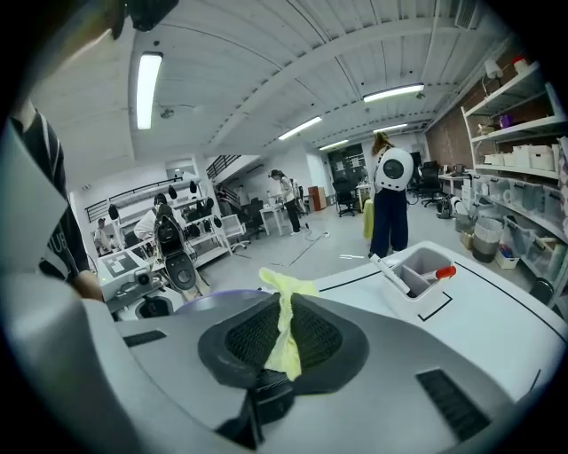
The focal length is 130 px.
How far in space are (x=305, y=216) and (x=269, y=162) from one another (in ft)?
9.555

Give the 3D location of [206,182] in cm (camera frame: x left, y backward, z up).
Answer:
(195.7, -289.2, 114.3)

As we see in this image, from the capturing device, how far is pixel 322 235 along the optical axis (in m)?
2.814

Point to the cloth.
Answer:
(287,328)

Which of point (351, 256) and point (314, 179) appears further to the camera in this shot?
point (314, 179)

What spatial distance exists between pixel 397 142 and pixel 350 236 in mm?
4735

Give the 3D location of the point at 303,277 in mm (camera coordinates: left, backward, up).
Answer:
(-215, -1694, -632)

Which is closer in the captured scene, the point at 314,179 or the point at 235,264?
the point at 235,264

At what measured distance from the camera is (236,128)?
8.739 ft

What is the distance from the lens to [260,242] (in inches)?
132.35

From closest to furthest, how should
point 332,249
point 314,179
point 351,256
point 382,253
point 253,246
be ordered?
point 382,253
point 351,256
point 332,249
point 253,246
point 314,179

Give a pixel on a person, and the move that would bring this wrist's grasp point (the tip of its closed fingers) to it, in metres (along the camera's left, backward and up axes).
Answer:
(390, 203), offset (-1.126, -1.111, 0.328)

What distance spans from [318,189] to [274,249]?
11.606ft

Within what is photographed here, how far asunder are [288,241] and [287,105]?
300.3 centimetres

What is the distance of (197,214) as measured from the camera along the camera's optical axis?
2.614 meters

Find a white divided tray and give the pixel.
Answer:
(429,270)

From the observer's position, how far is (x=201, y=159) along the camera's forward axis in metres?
2.862

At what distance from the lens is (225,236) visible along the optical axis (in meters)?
3.042

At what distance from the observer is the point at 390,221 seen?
131.1 cm

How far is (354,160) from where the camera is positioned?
16.802ft
